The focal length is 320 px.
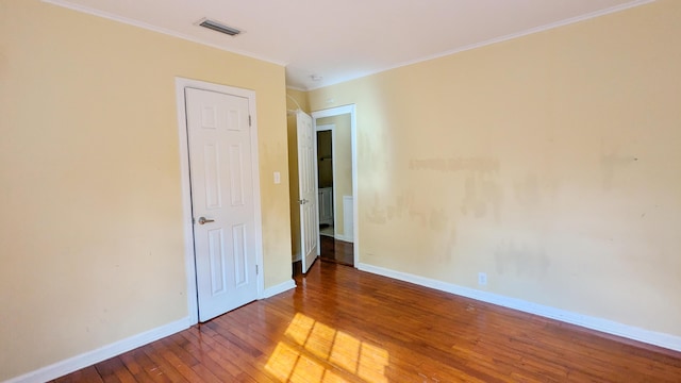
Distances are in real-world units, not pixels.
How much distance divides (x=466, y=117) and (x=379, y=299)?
6.83ft

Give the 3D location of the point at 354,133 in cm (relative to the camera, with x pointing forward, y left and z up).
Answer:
(421, -19, 76)

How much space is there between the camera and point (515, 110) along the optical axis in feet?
9.75

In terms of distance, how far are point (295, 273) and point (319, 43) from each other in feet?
9.17

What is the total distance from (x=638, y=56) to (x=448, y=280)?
2.50 m

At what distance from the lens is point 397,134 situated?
3.83 meters

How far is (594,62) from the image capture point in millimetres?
2572

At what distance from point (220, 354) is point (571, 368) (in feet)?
8.22

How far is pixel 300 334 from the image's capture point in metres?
2.73

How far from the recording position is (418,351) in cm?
244

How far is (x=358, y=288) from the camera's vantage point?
3713 mm

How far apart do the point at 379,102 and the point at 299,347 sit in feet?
9.20

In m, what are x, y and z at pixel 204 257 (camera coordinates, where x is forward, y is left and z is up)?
(2.96, 1.24, -0.61)

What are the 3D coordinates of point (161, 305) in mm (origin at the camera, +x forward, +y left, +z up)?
(2711, 1504, -959)

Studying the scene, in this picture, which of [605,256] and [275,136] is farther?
[275,136]

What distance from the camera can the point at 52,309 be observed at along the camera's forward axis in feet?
7.22

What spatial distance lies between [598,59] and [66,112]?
13.0 ft

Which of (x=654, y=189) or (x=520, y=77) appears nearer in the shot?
(x=654, y=189)

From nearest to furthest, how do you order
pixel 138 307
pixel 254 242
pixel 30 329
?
1. pixel 30 329
2. pixel 138 307
3. pixel 254 242

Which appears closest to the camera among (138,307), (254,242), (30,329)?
(30,329)

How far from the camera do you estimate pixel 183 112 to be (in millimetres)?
2773

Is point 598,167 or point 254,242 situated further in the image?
point 254,242

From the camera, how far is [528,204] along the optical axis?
2.96m
